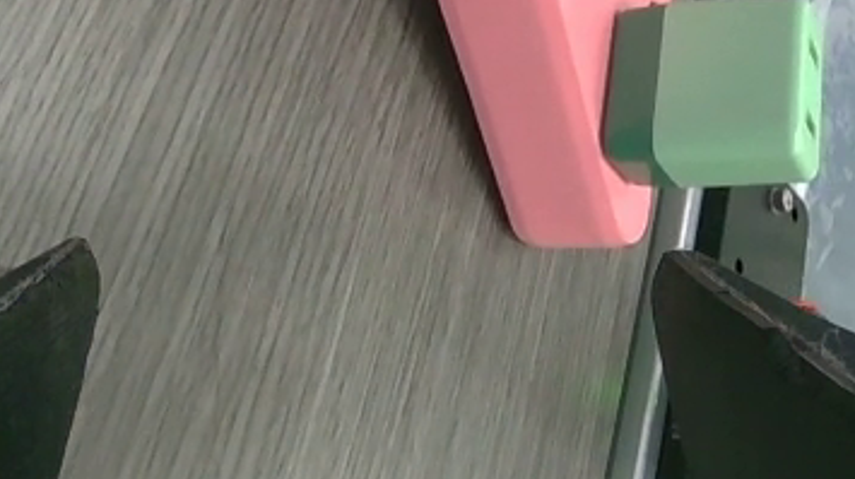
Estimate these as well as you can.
What depth does the camera see the green plug located at (716, 90) at? Answer in millimetres.
Approximately 219 mm.
how far left-right is the green plug located at (716, 90) relative to the hand
Answer in millimetres.
Right: 76 mm.
